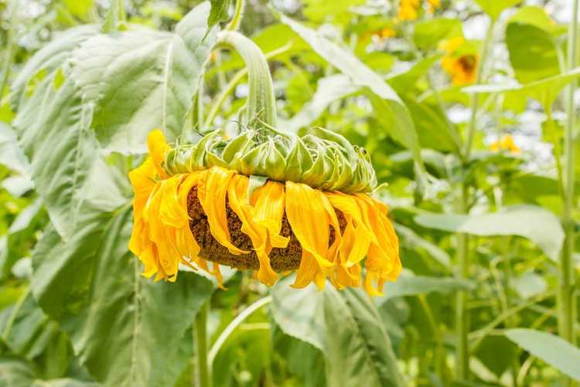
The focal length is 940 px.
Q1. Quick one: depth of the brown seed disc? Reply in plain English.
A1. Roughly 73.0 centimeters from the viewpoint.

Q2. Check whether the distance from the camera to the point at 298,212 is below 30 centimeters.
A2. No

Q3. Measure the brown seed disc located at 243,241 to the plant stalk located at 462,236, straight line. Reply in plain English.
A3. 76.3 centimeters or so.

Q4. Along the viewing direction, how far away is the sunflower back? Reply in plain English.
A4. Close to 70.7 centimeters.

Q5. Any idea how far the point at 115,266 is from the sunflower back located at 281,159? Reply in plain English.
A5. ~32.9 centimeters

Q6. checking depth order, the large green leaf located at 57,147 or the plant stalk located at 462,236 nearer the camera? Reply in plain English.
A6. The large green leaf is closest.

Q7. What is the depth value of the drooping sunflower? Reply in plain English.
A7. Maybe 68.3 centimeters.

